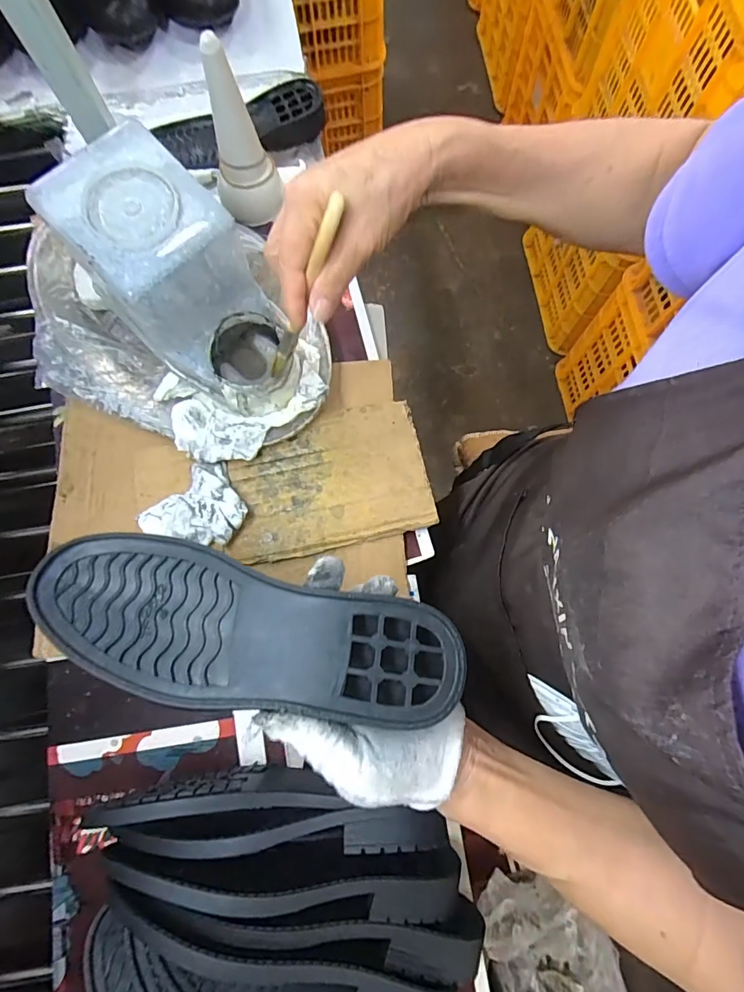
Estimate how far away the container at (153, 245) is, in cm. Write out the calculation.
Endpoints: (80, 150), (272, 393)
True size ≈ 24.6 cm
Size in the image = √((272 − 80)² + (393 − 150)²) = 310 px
Focal length ≈ 450 px
Distance from the camera = focal length × true size / size in the image = 450 × 24.6 / 310 = 35.7 cm
